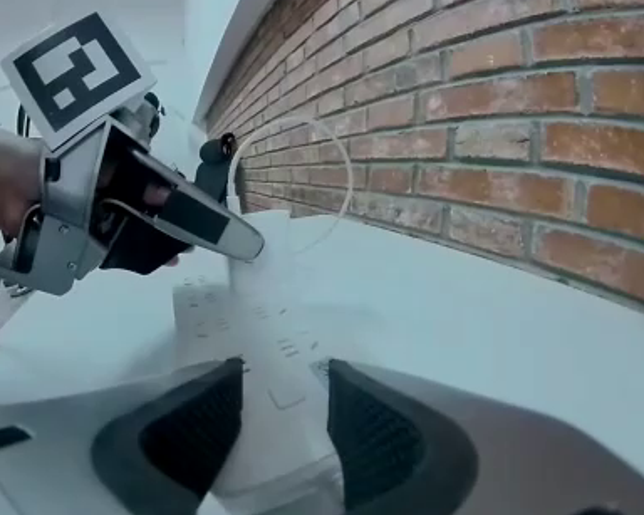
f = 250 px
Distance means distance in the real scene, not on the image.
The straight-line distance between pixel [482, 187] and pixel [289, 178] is 0.640m.
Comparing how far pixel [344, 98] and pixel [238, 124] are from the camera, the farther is pixel [238, 124].
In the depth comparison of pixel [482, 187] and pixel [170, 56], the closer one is pixel [482, 187].
